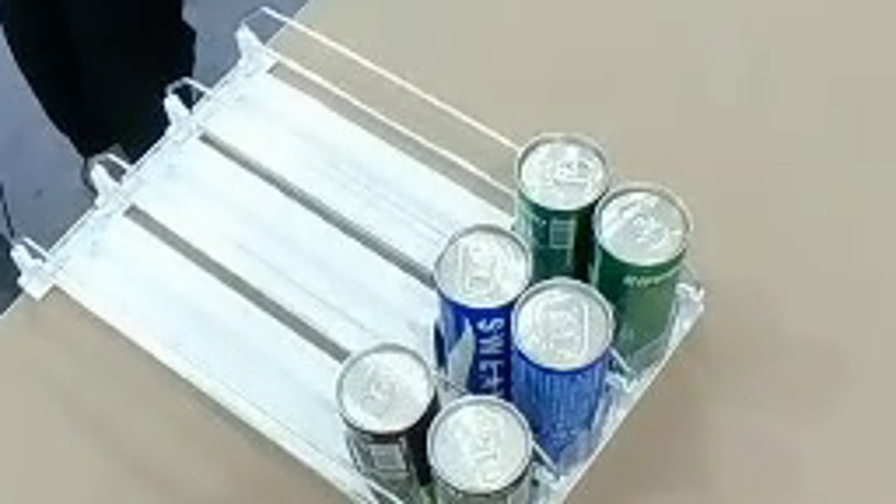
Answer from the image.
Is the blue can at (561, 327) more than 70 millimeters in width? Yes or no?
no
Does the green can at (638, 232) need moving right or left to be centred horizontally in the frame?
left
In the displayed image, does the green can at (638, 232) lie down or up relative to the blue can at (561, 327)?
up
